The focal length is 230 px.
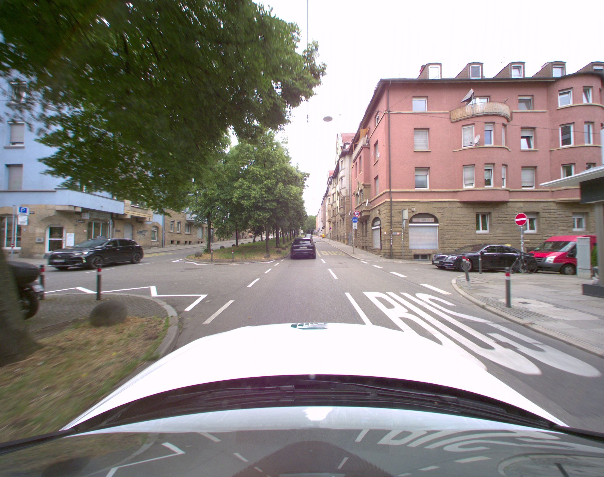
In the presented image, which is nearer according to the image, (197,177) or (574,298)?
(197,177)

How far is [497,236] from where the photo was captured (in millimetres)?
18260

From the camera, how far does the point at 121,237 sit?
2239 cm

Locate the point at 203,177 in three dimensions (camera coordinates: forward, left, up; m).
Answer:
(4.80, 2.18, 1.25)

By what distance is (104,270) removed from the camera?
18.5 ft

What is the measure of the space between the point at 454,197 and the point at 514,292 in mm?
14649

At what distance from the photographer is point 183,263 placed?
49.6 ft

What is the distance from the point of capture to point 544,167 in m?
18.5

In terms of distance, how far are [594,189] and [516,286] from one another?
305cm

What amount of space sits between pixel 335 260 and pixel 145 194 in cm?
1304

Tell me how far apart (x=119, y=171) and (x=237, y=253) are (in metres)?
14.3

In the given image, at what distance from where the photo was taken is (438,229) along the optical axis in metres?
18.5

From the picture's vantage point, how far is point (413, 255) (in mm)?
18238

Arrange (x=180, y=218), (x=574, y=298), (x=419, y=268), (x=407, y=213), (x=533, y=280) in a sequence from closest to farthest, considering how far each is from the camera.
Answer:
(x=574, y=298) → (x=533, y=280) → (x=419, y=268) → (x=407, y=213) → (x=180, y=218)

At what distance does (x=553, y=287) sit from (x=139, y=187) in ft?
36.2

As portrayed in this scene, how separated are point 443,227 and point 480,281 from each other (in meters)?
11.7

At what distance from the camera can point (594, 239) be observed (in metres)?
5.72

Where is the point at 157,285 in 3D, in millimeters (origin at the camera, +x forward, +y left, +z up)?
(7392, 4853, -1557)

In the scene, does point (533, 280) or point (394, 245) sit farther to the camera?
point (394, 245)

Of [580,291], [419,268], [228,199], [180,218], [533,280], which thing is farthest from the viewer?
[180,218]

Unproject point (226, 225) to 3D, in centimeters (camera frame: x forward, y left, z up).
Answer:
(1795, 634, 90)

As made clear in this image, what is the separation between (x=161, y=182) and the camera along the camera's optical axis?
4.60 m

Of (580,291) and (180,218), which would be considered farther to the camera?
(180,218)
